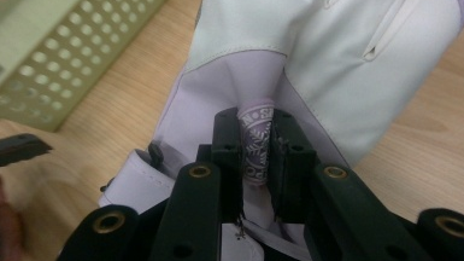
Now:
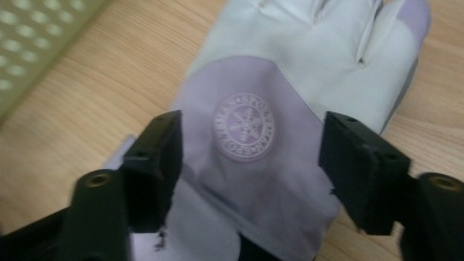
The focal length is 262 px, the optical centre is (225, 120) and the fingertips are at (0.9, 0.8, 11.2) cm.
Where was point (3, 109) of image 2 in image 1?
[65, 112]
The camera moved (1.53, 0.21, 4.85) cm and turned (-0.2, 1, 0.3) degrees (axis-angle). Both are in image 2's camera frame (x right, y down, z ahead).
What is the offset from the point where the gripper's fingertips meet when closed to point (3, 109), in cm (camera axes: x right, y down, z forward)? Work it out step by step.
Same point in image 1: (65, 112)
Lens distortion: small
Corrected for the turn = (65, 112) rotated by (0.2, -1, -0.3) degrees = (59, 112)
Shift in x = 59 - 3 = 56 px
Pixels from centre = 59 - 225 = -166 px
Depth = (focal length × move right - pixels from centre × move ahead) / shift = (262 × 1.53 - (-166) × 4.85) / 56 = (400.86 - (-805.1)) / 56 = 1205.96 / 56 = 21.5 cm
Right of the camera ≈ -18.4 cm
Down from the camera ≈ -0.9 cm
Offset = (right, down, depth) - fingertips = (-18.4, -0.9, 21.5) - (0.9, 0.8, 11.2) = (-19.3, -1.7, 10.3) cm
Is that point where the fingertips would close? no
